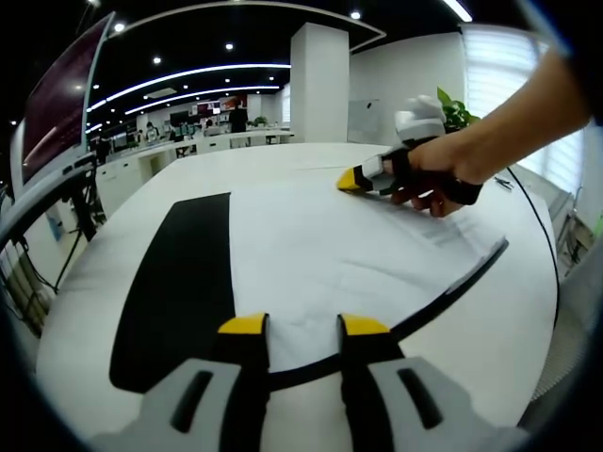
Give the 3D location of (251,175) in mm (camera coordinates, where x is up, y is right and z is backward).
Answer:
(114, -120, -432)

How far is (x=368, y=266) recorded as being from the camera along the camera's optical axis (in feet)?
0.528

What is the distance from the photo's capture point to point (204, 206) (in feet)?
0.931

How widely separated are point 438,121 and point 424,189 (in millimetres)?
93

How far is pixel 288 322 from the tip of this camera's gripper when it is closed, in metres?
0.014

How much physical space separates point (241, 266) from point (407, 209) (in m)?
0.229

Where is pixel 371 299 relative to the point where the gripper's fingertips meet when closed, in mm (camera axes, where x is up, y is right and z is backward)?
(5, 45, -14)

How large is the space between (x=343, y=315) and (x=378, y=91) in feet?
12.102

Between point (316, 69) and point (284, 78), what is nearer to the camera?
point (316, 69)

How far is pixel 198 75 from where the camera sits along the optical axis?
3836mm

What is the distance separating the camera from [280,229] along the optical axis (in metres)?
0.219

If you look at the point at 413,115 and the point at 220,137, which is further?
the point at 220,137

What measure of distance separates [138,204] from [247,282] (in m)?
0.357

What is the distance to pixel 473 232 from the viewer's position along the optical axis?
0.200 metres

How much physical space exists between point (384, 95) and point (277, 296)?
3551mm

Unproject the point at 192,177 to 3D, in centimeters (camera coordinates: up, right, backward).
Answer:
(12.7, -29.3, -45.4)

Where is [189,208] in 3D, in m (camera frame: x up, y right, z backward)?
(0.027, -0.182, -0.279)

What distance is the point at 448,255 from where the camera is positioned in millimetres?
163

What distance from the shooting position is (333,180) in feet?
1.193

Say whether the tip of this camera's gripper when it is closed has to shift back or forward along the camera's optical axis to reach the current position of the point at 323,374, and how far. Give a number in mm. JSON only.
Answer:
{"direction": "back", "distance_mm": 28}

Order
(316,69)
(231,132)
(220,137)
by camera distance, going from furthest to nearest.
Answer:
(231,132) > (316,69) > (220,137)

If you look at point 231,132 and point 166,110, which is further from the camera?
point 166,110

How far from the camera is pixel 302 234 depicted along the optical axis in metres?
0.207

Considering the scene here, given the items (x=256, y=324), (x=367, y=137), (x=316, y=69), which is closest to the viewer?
(x=256, y=324)

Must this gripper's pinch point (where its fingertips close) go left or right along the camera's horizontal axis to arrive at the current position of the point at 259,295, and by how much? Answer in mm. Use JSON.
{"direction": "left", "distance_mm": 36}

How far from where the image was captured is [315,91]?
2326mm

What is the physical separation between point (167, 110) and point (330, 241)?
24.867ft
